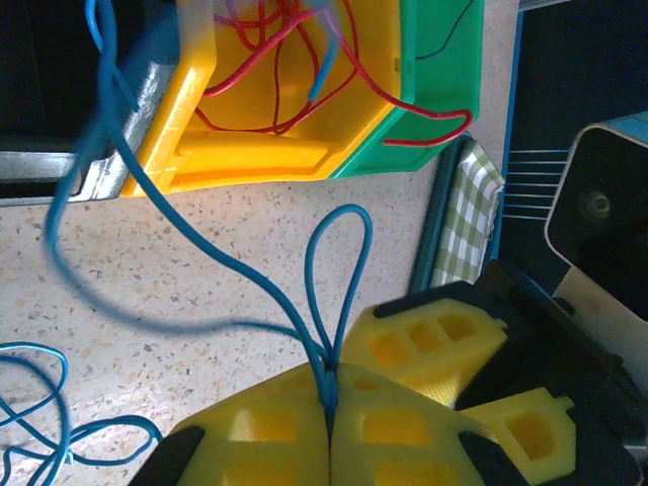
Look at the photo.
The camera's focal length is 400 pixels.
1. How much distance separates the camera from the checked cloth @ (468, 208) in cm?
Looks like 49.4 cm.
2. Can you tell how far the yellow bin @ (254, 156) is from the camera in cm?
About 17.5 cm.
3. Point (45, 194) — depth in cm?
I'd estimate 12.2 cm.
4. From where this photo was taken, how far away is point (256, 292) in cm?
Close to 24.3 cm.
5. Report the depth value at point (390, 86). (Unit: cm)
It's about 19.3 cm away.
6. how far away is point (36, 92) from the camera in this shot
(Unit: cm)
Approximately 14.0 cm.
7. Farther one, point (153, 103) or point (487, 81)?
The more distant is point (487, 81).
